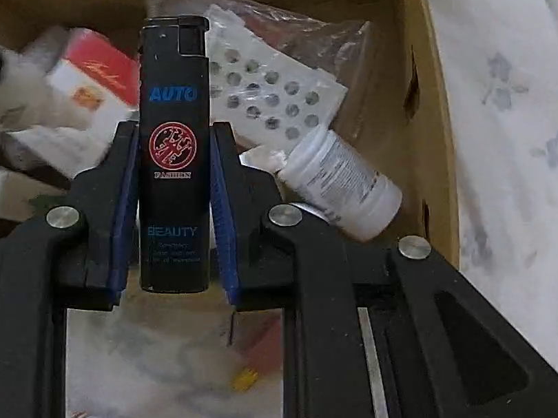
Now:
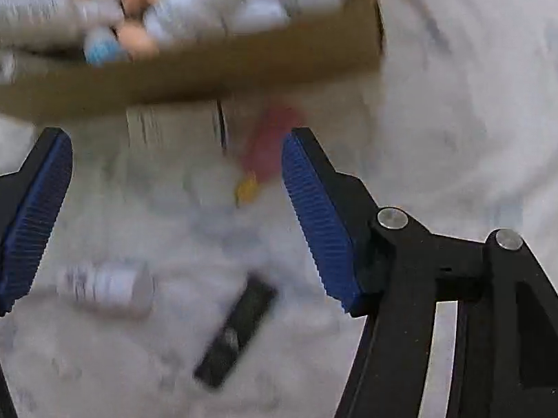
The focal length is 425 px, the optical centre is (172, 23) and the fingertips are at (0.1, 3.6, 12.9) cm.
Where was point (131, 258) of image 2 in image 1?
[114, 411]
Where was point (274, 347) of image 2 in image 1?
out of view
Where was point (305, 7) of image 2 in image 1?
[348, 215]
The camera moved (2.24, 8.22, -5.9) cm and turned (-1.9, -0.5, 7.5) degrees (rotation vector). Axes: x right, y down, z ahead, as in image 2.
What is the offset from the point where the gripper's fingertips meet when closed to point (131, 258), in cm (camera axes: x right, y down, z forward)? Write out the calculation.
Same point in image 1: (114, 411)
Lens distortion: too large to triangulate
Estimated depth ≈ 24.5 cm
Right of the camera ≈ -2.7 cm
Down from the camera ≈ 15.2 cm
From the fingertips = (right, down, depth) − fingertips = (-2.7, 15.2, 24.5) − (0.1, 3.6, 12.9) = (-2.8, 11.6, 11.6) cm
Would the fingertips close on that exact spot? no
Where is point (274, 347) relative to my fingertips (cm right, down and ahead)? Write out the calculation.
Same point in image 1: out of view, so can't triangulate
Estimated depth ≈ 18.0 cm
Right of the camera ≈ 5.6 cm
Down from the camera ≈ 17.9 cm
From the fingertips = (right, down, depth) − fingertips = (5.6, 17.9, 18.0) − (0.1, 3.6, 12.9) = (5.5, 14.3, 5.1) cm
Would the fingertips close on that exact spot? no
